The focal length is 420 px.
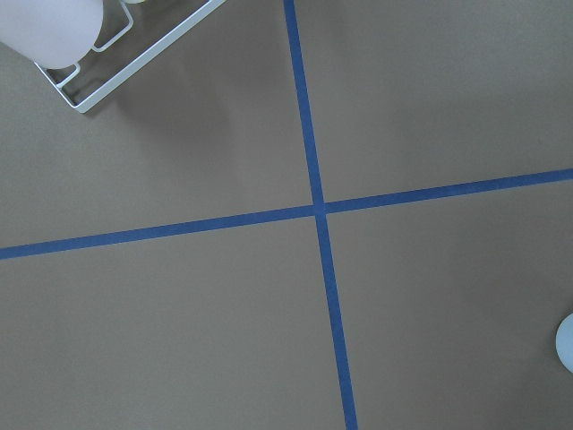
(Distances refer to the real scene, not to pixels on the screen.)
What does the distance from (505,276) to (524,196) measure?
0.240 feet

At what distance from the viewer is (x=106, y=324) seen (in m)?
0.369

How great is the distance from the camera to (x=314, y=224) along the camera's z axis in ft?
1.220

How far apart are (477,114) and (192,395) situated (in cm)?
35.7

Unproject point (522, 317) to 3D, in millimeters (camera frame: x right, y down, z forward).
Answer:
(204, 87, 359)

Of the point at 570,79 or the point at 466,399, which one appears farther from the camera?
the point at 570,79

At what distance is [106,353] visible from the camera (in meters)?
0.366

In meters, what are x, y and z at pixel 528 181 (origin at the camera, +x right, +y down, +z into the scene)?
(0.216, -0.032, 0.371)

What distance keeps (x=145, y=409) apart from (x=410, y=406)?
228 millimetres

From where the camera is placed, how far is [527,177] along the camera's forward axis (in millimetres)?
371

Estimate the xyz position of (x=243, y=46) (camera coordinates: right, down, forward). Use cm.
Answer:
(-4.1, -16.0, 39.0)

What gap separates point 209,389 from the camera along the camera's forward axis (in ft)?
1.184

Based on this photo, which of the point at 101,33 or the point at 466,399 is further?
the point at 101,33

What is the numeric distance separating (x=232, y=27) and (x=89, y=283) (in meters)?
0.270

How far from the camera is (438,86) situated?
0.381 m

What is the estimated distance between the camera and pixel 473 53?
384 mm

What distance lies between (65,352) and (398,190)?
12.95 inches

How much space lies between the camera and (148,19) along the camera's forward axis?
393 millimetres

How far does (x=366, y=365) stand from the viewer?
359mm

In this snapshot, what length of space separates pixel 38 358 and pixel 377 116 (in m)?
0.372

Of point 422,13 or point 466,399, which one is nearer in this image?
point 466,399
